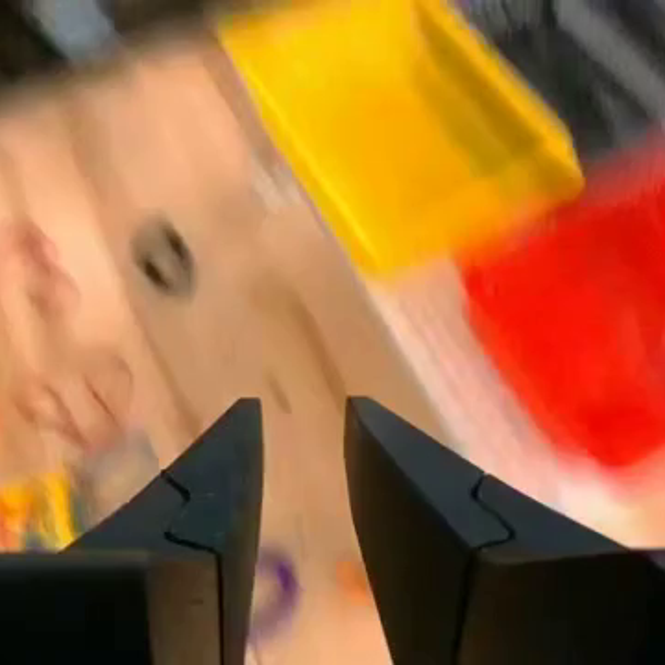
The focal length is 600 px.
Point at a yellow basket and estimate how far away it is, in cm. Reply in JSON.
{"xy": [420, 139], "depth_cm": 34.5}
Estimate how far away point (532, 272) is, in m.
0.281
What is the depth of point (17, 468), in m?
0.434
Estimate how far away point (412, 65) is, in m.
0.346
